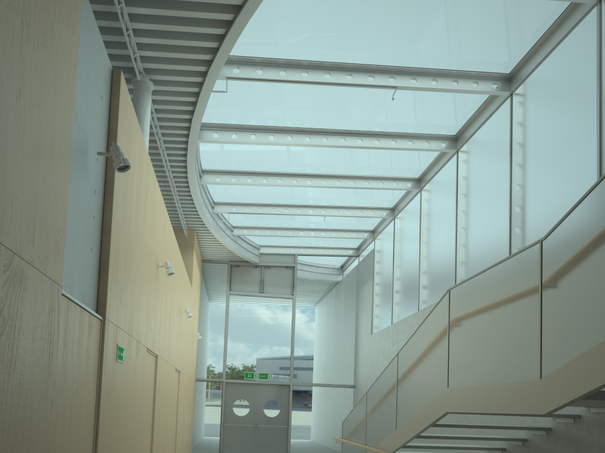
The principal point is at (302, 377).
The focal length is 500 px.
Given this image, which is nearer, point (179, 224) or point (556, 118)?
point (556, 118)

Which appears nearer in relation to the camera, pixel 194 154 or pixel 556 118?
pixel 556 118

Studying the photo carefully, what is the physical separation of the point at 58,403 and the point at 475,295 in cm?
350

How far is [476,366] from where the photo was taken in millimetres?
4454

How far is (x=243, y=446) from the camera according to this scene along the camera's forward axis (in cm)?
1471

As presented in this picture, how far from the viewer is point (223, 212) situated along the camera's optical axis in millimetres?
11550

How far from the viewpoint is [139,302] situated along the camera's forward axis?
537 centimetres

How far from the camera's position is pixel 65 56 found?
2.82 metres

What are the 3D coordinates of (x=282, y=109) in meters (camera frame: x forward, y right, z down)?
(7.69, -0.31, -4.10)

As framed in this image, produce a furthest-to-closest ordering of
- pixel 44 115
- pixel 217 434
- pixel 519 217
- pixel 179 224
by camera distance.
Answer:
1. pixel 217 434
2. pixel 179 224
3. pixel 519 217
4. pixel 44 115

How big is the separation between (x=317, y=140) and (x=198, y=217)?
3.79 metres

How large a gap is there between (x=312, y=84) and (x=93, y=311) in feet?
15.8

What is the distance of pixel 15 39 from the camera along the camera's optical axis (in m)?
2.21

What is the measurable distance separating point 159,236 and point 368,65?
11.8ft

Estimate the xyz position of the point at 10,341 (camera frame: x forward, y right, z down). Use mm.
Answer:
(2295, -1336, -162)

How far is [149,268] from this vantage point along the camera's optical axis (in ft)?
19.3

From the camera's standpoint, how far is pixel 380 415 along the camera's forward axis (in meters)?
7.24

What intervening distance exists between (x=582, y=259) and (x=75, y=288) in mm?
3322

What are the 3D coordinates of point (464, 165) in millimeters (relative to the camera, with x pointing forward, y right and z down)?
(8484, 2731, -3573)

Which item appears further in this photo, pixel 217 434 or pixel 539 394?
pixel 217 434

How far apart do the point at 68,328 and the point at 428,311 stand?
25.0 ft

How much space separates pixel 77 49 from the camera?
3.02m

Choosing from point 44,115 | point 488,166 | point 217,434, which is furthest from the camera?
point 217,434
